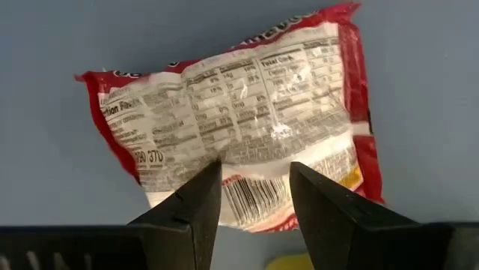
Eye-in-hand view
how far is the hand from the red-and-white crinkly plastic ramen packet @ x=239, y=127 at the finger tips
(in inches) 1.0 inches
